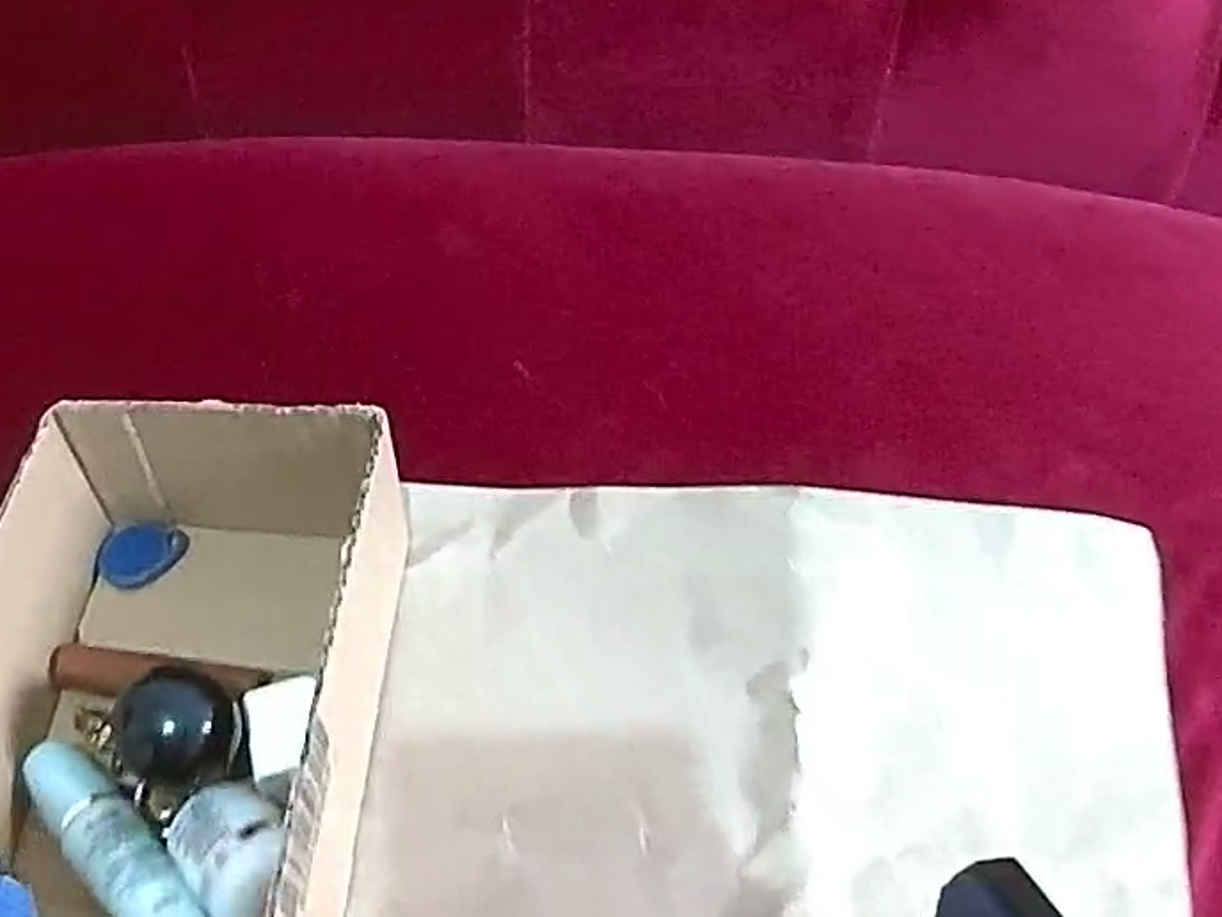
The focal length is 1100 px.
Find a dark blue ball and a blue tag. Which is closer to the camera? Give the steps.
Dark blue ball: pixel (173, 722), depth ≈ 29.1 cm
Blue tag: pixel (142, 558), depth ≈ 37.3 cm
Depths: 29.1 < 37.3
Closer to the camera: dark blue ball
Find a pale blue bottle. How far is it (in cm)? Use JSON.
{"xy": [119, 861], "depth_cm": 29.2}
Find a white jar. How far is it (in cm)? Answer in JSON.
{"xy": [231, 843], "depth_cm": 28.5}
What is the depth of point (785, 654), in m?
0.34
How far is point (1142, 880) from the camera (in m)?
0.30
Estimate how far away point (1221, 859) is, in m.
0.30
